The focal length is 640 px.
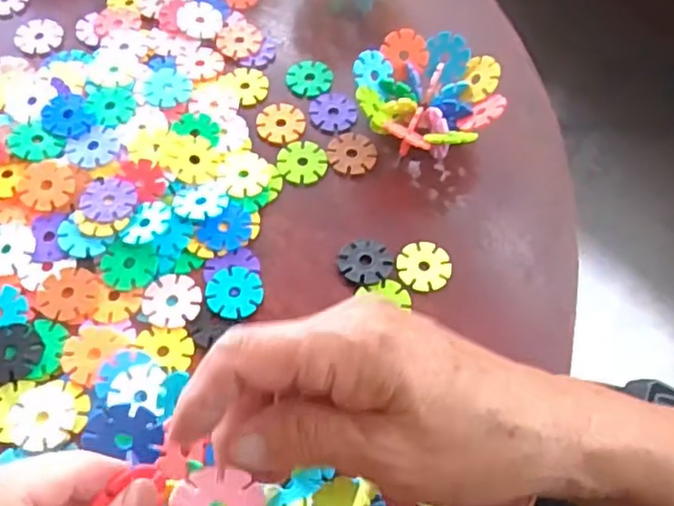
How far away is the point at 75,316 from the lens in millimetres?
349

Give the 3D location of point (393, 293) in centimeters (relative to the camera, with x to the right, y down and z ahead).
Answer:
(3.2, 2.3, 36.5)

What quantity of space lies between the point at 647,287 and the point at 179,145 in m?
0.809

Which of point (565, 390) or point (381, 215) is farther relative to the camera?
point (381, 215)

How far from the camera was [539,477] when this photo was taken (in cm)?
19.0

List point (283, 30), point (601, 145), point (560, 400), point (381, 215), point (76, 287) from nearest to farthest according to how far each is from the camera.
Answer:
1. point (560, 400)
2. point (76, 287)
3. point (381, 215)
4. point (283, 30)
5. point (601, 145)

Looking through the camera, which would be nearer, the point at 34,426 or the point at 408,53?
the point at 34,426

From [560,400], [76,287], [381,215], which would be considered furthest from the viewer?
[381,215]

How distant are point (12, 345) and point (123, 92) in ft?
0.568

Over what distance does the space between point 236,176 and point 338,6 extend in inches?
6.87

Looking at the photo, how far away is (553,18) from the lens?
3.417ft

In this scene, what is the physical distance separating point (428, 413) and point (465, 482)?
0.023m

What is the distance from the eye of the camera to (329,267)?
375mm

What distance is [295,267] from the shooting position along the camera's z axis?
37.3 cm

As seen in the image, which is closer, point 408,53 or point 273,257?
point 273,257

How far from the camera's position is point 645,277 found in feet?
3.262

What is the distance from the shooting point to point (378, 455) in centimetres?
19.0

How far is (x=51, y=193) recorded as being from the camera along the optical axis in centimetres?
37.5

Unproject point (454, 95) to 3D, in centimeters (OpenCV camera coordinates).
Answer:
(7.4, -9.9, 40.5)

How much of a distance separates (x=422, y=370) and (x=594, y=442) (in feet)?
0.187

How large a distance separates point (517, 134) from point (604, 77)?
2.227 feet

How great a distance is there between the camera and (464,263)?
1.231 feet

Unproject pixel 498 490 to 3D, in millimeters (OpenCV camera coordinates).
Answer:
(47, 70, 188)
